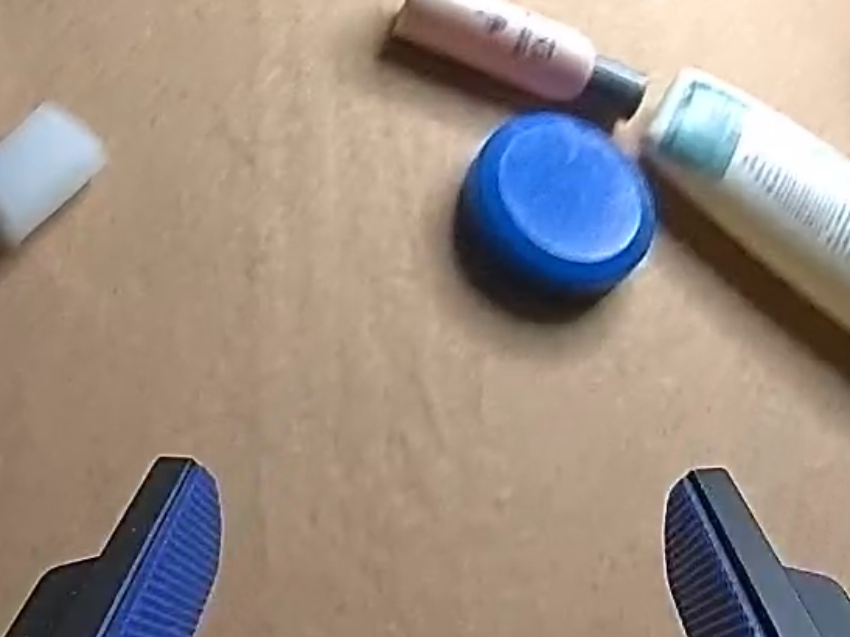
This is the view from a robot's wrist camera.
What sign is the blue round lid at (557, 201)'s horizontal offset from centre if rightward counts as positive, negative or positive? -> positive
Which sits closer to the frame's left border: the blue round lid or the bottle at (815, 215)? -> the blue round lid
